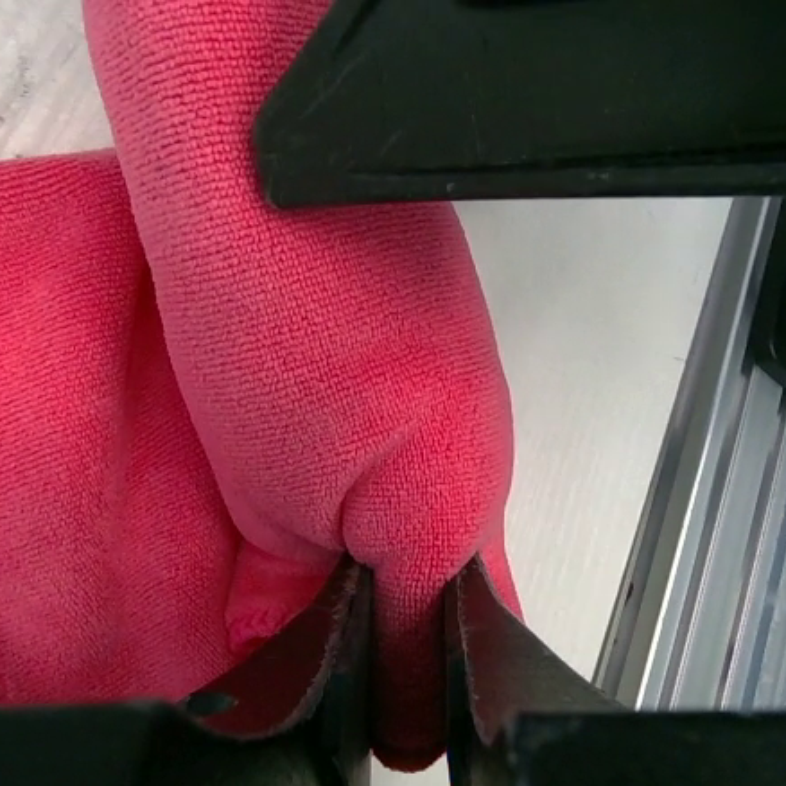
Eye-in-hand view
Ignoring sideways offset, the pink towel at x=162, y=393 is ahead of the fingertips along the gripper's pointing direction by twenty-four millimetres.
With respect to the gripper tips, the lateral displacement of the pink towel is fifty-four millimetres left.
